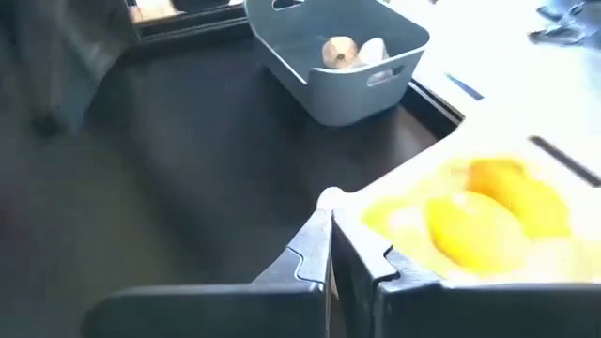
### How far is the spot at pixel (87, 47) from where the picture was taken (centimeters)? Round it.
13cm

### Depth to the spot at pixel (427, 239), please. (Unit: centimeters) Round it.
20cm

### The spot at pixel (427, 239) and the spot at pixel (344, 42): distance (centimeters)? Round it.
26cm

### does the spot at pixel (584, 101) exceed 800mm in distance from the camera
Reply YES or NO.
YES

